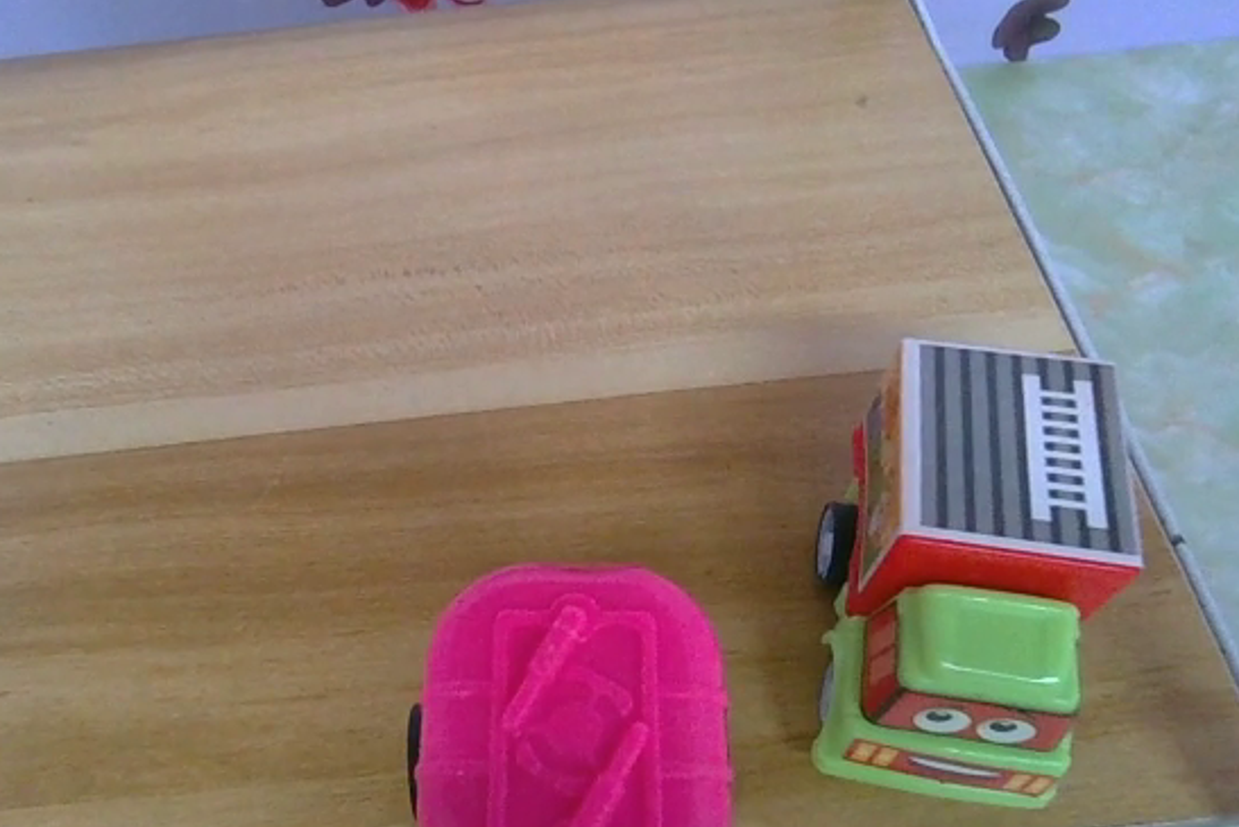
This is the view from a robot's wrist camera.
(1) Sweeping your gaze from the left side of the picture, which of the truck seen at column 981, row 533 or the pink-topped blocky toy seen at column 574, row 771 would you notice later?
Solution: the truck
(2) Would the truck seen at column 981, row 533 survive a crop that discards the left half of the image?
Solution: yes
